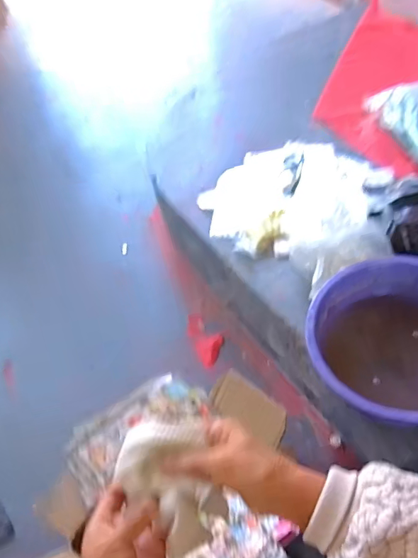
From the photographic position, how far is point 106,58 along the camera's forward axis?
2037mm

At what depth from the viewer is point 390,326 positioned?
0.73 m

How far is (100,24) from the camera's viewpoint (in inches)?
91.01

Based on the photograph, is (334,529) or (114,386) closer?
(334,529)

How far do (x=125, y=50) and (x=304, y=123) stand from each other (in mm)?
1119

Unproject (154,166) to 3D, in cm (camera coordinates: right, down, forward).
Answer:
(-11.1, -23.3, 116.0)

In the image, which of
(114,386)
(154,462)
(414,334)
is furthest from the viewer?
(114,386)

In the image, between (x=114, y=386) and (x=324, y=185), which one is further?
(x=114, y=386)

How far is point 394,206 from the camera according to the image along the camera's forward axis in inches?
32.83

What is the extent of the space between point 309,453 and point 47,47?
2059 mm

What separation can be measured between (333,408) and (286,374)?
0.428ft

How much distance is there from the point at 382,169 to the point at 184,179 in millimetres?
438

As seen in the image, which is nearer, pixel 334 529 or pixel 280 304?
pixel 334 529

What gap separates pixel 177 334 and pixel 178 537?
0.84 m

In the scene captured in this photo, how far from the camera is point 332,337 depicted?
73.3 cm

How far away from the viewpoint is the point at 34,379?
108.6 cm

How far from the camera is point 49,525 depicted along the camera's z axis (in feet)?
2.10

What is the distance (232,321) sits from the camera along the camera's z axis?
101.7 cm

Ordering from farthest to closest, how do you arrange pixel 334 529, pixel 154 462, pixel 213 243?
1. pixel 213 243
2. pixel 154 462
3. pixel 334 529

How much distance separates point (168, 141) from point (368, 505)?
1042 mm

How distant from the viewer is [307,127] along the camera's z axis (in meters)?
1.18

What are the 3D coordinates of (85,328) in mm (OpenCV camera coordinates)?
(-291, 136, 1167)

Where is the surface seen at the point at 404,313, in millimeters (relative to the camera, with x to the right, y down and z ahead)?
(323, 59, 722)
